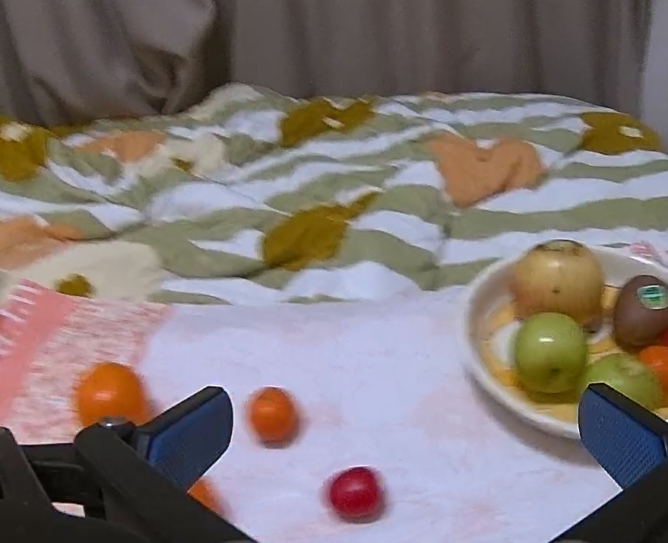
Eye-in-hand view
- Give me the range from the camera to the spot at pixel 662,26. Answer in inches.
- 43.8 in.
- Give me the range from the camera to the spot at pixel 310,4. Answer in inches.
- 53.8 in.
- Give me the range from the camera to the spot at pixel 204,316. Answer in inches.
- 19.7 in.
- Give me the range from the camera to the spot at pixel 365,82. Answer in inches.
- 58.5 in.
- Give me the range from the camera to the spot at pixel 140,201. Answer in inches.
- 40.3 in.
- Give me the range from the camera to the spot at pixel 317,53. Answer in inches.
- 57.3 in.
